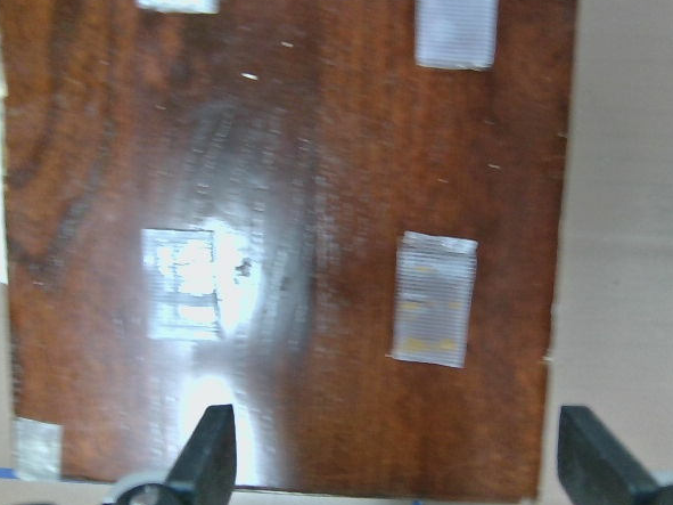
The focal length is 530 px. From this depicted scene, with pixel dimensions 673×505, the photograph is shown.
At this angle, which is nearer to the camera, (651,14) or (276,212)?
(276,212)

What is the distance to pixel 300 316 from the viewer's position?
9.67 inches

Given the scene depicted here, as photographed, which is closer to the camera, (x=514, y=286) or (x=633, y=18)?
(x=514, y=286)

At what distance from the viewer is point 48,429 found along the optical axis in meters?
0.256

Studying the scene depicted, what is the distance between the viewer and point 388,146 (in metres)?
0.235

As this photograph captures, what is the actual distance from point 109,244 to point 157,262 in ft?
0.078

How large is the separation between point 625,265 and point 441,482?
0.294 meters

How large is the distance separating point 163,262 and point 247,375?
2.58 inches

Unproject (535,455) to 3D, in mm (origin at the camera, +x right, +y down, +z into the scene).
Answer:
(95, 97, 252)

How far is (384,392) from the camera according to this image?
24.9 cm

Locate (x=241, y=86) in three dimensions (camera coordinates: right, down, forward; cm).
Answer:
(-4.2, -7.4, 23.4)

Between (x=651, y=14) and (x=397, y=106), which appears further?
(x=651, y=14)

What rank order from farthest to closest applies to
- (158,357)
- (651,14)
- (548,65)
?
(651,14)
(158,357)
(548,65)

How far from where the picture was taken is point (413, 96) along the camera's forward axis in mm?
232

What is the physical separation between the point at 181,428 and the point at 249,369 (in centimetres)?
4.4

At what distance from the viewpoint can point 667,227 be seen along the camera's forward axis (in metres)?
0.445

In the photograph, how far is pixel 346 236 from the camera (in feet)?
0.790

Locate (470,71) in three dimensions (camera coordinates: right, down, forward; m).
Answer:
(0.059, -0.079, 0.230)

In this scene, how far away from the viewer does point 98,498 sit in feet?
1.600

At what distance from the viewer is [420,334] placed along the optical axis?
245 millimetres

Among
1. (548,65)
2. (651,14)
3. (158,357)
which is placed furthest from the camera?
(651,14)

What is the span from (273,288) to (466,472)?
0.420 feet

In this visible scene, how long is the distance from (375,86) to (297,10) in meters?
0.047
